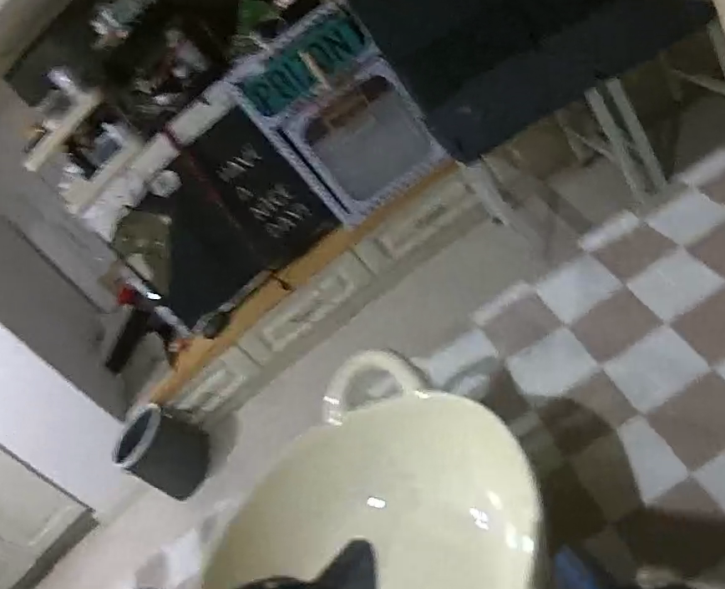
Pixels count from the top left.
Input: I want to know how far pixel (171, 170) is from the camera.
1: 7.64 meters
2: 16.06 meters
3: 3.64 meters
4: 1.73 meters
Output: 4: 1.73 meters
Input: What depth would a depth sensor at the camera report for pixel (699, 217)?
1: 0.30 meters
2: 0.57 meters
3: 1.09 meters
Output: 1: 0.30 meters
Input: Which of pixel (63, 80) or pixel (49, 190) is the shorter distance from the camera?
1: pixel (63, 80)
2: pixel (49, 190)
Output: 1: pixel (63, 80)
Input: nearer the camera? pixel (47, 309) or pixel (115, 30)
1: pixel (47, 309)
2: pixel (115, 30)
Output: 2: pixel (115, 30)
Input: Give me the range from the camera to pixel (447, 246).
1: 1.90 meters
2: 2.80 meters
Output: 1: 1.90 meters
